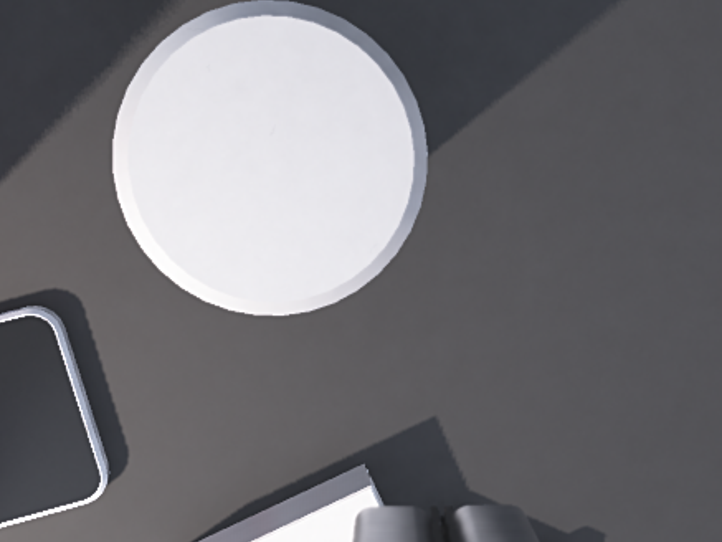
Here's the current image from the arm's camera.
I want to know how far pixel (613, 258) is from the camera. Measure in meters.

Close to 0.339 meters.

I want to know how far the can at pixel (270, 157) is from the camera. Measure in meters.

Close to 0.210 meters.

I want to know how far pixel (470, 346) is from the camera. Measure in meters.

Close to 0.338 meters.

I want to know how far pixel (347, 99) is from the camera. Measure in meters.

Close to 0.210 meters.

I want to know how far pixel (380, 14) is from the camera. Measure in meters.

Close to 0.316 meters.

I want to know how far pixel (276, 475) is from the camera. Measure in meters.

Close to 0.337 meters.

